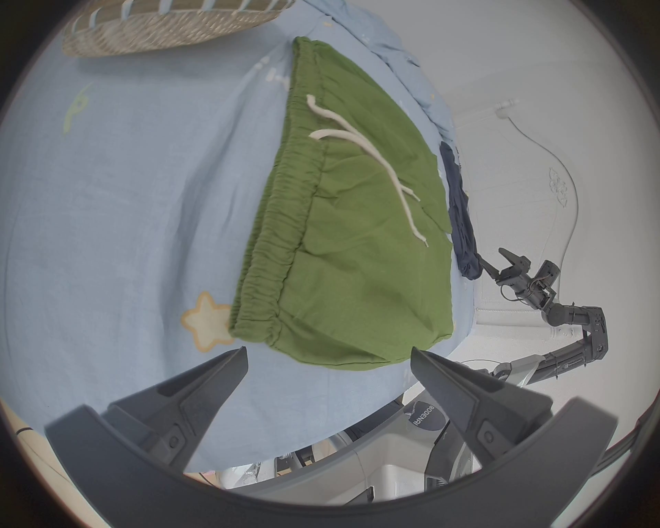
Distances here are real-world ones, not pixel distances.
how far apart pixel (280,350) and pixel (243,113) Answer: about 19.1 cm
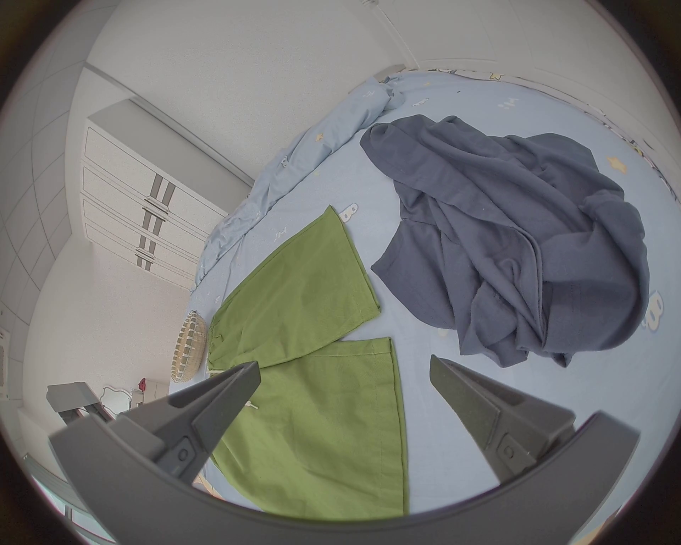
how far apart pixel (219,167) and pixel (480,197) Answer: about 189.1 cm
